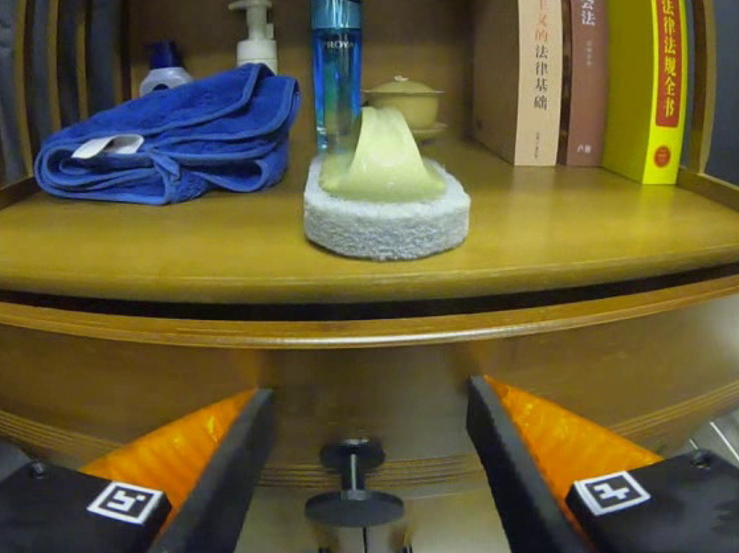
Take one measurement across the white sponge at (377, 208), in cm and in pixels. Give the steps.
Physical size ≈ 7.4 cm
Endpoints: (303, 205), (467, 213)
Size in pixels = √((467 - 303)² + (213 - 205)²) = 164 px
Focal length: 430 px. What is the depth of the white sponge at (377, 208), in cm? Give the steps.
Distance = focal length × physical size / size in pixels = 430 × 7.4 / 164 = 19.4 cm
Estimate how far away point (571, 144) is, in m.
0.355
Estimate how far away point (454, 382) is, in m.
0.135
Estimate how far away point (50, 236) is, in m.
0.217
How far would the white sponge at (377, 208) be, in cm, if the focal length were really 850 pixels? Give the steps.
Distance = focal length × physical size / size in pixels = 850 × 7.4 / 164 = 38.4 cm
